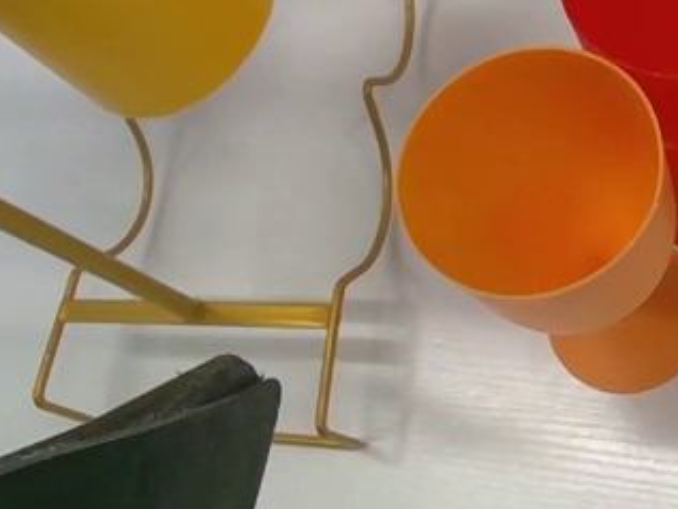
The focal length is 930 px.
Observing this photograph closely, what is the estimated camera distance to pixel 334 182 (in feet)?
1.664

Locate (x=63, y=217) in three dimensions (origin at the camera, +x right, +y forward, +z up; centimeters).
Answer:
(-15.6, 58.6, 2.2)

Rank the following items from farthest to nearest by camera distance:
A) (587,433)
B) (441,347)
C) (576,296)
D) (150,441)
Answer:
1. (441,347)
2. (587,433)
3. (576,296)
4. (150,441)

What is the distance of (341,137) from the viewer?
1.691ft

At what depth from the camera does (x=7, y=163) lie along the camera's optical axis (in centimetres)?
62.1

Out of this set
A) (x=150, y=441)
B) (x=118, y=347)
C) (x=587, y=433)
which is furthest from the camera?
(x=118, y=347)

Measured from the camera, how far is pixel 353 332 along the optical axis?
473 mm

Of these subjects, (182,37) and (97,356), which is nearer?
(182,37)

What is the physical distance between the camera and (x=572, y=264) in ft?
1.133

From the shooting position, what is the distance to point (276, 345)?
49.0cm

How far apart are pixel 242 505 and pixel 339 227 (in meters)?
0.358

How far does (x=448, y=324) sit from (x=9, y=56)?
369 millimetres

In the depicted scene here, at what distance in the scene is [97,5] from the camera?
290 millimetres

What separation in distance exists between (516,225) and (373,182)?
17.2cm

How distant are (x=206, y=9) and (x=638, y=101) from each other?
0.458ft

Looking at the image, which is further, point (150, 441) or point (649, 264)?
point (649, 264)

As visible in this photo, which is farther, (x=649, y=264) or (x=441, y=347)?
(x=441, y=347)

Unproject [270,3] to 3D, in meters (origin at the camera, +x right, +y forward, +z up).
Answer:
(-0.022, 0.329, 0.086)

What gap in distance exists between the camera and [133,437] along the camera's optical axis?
111mm

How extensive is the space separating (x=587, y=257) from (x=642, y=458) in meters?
0.103

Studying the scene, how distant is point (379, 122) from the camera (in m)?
0.500

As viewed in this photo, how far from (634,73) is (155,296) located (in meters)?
0.246

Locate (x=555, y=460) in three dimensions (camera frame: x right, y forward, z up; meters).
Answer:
(0.097, 0.404, -0.093)
